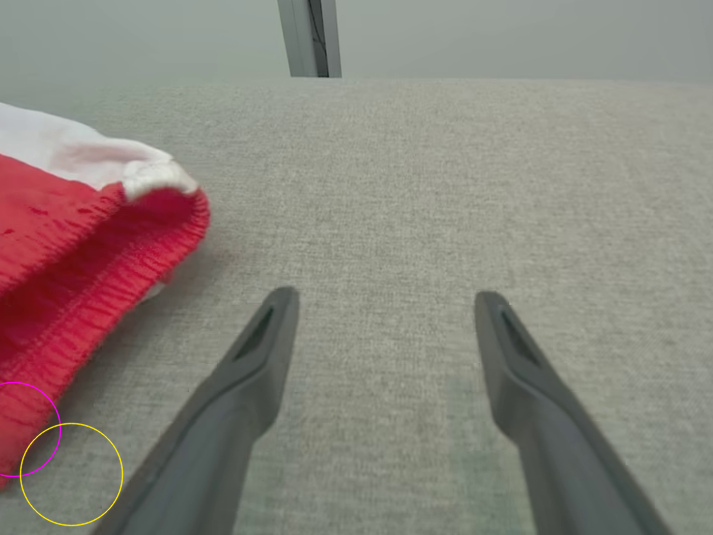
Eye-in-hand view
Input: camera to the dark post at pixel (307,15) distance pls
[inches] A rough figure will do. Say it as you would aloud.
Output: twenty-three inches
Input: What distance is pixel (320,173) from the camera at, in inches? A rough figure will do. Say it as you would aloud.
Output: eight inches
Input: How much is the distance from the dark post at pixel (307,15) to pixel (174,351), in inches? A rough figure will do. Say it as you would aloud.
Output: twenty-two inches
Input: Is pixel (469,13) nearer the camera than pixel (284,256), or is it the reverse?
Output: pixel (284,256)
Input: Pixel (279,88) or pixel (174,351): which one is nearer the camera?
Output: pixel (174,351)
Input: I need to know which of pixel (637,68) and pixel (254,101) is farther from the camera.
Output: pixel (637,68)
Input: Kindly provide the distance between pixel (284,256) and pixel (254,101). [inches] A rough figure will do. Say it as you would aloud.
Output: six inches
